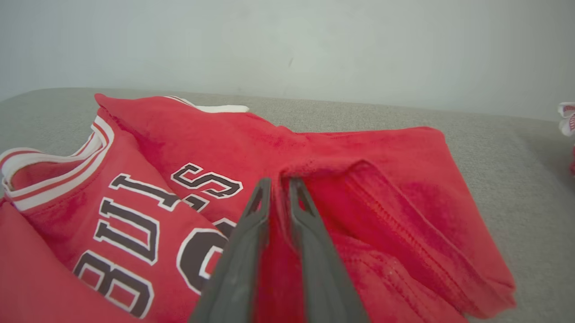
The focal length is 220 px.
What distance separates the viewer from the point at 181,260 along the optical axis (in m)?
0.12

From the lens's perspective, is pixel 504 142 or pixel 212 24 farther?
pixel 212 24

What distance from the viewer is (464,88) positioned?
0.38m

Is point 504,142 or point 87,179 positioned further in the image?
point 504,142

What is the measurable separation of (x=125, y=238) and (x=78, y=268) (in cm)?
3.4

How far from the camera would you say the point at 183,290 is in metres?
0.11

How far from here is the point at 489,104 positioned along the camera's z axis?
0.38 meters

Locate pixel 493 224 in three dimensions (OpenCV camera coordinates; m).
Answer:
(0.151, 0.034, 0.156)

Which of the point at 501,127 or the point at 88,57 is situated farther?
the point at 88,57

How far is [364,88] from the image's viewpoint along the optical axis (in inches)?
16.25

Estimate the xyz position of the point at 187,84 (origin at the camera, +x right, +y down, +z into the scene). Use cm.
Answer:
(-22.5, -20.9, 48.0)

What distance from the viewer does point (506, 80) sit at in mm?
350

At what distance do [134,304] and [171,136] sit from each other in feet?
0.48

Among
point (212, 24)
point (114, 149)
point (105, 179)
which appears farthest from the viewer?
point (212, 24)

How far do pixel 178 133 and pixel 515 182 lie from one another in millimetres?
309

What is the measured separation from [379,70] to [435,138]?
0.28 meters

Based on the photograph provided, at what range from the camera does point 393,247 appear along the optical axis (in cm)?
11.9

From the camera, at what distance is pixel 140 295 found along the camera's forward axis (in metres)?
0.12

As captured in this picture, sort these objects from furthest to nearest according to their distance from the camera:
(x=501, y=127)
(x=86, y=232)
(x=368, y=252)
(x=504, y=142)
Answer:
(x=501, y=127) → (x=504, y=142) → (x=86, y=232) → (x=368, y=252)

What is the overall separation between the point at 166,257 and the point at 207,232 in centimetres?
2.6

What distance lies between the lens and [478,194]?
0.17 metres

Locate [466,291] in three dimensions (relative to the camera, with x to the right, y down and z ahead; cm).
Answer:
(8.7, 5.5, 10.3)

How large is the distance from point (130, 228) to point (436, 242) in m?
0.18
